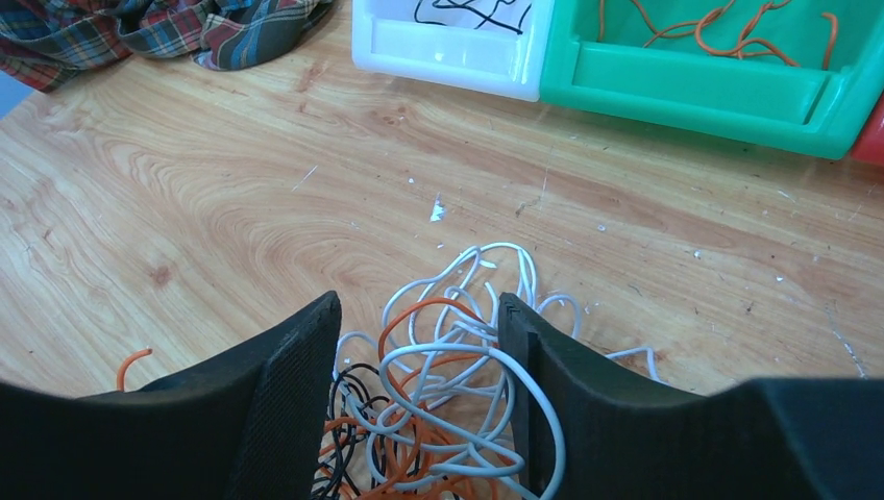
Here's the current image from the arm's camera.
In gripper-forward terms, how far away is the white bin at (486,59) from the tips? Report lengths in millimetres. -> 134 millimetres
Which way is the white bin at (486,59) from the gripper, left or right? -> right
